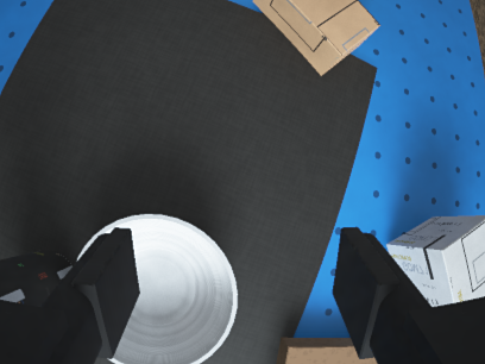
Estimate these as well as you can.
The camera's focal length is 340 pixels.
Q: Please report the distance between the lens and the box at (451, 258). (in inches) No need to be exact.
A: 9 inches
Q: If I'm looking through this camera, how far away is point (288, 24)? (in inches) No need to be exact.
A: 11 inches
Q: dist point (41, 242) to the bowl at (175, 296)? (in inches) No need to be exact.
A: 5 inches
